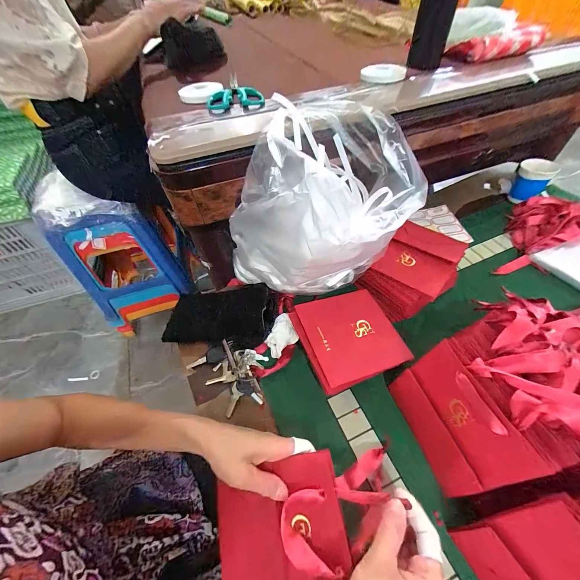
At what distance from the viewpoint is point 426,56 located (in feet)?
1.657

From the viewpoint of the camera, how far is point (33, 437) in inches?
11.85

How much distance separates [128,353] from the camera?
1.027 meters

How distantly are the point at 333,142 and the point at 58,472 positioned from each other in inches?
25.02

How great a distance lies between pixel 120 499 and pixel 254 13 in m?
1.532

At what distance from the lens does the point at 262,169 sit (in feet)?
1.242

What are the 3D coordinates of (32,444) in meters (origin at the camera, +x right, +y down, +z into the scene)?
(-0.299, 0.179, 0.305)

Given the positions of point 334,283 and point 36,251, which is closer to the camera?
point 334,283

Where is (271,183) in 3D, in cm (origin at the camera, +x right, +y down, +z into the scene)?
(-2.6, -14.6, 36.0)

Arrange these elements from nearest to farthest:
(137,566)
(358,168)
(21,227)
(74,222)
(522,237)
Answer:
(137,566) → (358,168) → (522,237) → (74,222) → (21,227)

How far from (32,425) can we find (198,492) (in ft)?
0.851

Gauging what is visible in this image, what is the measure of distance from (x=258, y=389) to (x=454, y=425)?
269mm

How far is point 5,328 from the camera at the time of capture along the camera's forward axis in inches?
42.97

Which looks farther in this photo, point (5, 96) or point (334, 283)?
point (5, 96)

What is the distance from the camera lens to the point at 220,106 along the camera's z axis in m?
0.451

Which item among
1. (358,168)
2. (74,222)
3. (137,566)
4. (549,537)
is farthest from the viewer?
(74,222)

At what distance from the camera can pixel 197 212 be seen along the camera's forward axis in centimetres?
43.0

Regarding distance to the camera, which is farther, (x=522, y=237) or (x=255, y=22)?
(x=255, y=22)

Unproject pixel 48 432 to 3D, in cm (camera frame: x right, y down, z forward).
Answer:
(-28.5, 16.7, 30.9)

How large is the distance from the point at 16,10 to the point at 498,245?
97.5 centimetres

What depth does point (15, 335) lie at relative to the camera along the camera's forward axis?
1.066 meters

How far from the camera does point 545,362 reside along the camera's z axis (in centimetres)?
27.0

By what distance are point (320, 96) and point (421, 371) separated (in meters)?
0.447
